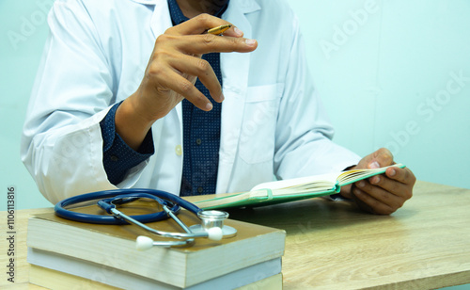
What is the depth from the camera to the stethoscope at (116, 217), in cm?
46.7
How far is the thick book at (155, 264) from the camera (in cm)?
43.9
